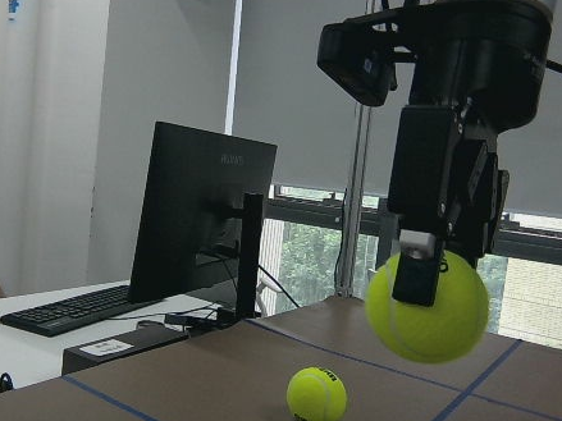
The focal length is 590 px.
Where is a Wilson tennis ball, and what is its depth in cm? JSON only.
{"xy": [423, 334], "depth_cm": 32.6}
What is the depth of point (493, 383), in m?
0.90
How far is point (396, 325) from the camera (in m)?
0.33
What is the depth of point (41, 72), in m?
2.50
